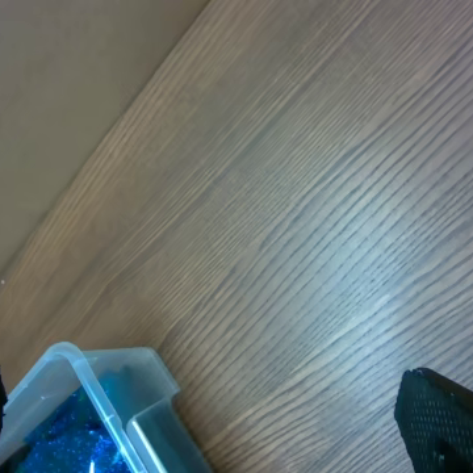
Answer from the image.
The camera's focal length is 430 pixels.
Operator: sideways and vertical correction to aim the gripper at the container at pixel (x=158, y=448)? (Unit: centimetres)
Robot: I'd say 4.0 cm to the left and 26.9 cm down.
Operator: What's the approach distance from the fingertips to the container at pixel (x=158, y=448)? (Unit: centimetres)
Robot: Estimated 20.1 cm.
